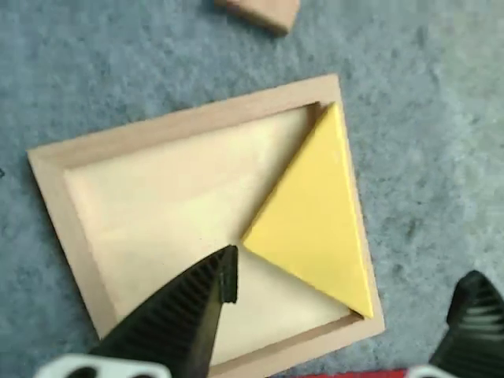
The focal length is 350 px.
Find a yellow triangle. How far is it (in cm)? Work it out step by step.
Location: (319, 213)
Opposite edges: (250, 226), (356, 210)
Apparent span = sqrt((356 - 250)^2 + (226 - 210)^2) = 107 px
Actual span ≈ 4.6 cm
Depth = focal length * actual span / apparent span = 350 * 4.6 / 107 = 15.0 cm
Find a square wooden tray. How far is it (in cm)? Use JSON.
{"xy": [55, 190], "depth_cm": 13.2}
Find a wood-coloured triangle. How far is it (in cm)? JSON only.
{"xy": [260, 12], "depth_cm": 13.3}
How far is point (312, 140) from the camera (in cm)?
14.4
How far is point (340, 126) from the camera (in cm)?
14.3
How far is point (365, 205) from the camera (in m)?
0.17
